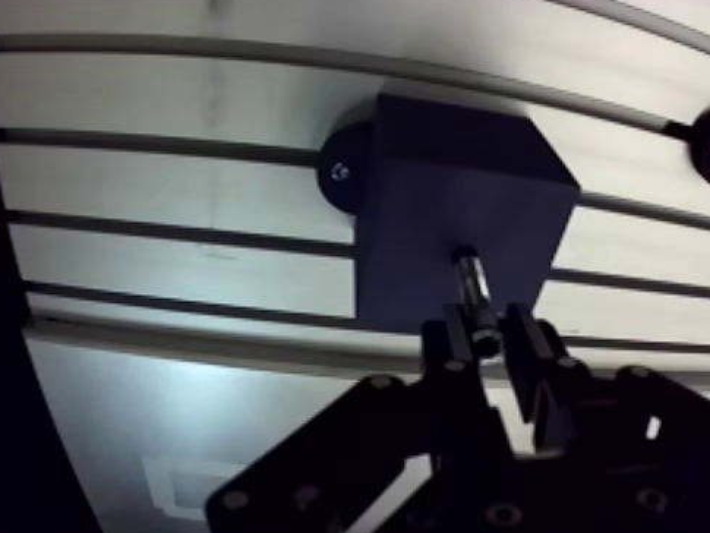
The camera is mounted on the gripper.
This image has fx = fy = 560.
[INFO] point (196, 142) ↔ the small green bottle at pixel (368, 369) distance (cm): not in the image
